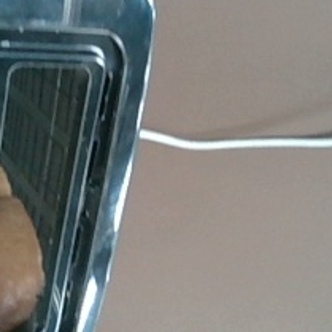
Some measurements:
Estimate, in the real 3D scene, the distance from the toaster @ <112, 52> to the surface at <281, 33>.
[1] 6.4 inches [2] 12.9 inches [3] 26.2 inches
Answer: [2] 12.9 inches
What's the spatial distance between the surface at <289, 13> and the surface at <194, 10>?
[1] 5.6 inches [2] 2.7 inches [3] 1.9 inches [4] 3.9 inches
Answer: [4] 3.9 inches
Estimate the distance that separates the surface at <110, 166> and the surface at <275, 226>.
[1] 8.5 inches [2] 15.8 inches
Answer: [2] 15.8 inches
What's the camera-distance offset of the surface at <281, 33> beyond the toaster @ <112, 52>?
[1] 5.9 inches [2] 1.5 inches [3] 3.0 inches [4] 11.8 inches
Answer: [4] 11.8 inches
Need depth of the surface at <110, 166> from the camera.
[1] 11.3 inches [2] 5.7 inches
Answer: [1] 11.3 inches
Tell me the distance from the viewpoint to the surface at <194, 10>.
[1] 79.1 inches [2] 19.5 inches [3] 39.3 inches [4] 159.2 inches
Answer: [2] 19.5 inches
